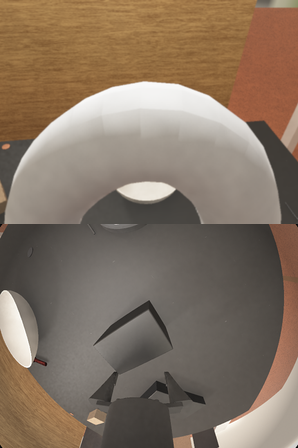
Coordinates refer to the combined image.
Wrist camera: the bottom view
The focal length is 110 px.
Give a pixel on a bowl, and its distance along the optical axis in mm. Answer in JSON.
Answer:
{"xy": [27, 324], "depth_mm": 125}

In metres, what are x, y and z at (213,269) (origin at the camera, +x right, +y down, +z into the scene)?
(0.103, -0.107, 0.143)

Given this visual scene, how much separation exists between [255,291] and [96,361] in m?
0.367

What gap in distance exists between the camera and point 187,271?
0.147 meters

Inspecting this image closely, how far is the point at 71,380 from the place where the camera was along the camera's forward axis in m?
0.252

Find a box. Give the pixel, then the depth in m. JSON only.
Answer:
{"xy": [134, 339], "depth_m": 0.117}

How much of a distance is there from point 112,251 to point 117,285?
0.056m

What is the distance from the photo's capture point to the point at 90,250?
0.431 ft

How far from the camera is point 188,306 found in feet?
0.561

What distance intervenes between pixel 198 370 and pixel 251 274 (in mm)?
233

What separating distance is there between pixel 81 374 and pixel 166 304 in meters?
0.252

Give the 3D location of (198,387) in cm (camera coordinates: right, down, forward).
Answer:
(12.4, 13.0, 25.1)

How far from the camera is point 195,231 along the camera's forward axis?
0.382ft

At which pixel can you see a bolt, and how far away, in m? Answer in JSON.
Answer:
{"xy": [40, 361], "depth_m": 0.218}

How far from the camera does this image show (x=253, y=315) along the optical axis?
17.0 centimetres

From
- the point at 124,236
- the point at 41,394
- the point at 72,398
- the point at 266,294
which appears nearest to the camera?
the point at 124,236

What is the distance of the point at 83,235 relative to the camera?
0.118 m

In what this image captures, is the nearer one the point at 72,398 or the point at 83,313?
the point at 83,313

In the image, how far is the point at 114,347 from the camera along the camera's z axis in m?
0.122

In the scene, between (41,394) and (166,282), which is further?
(41,394)
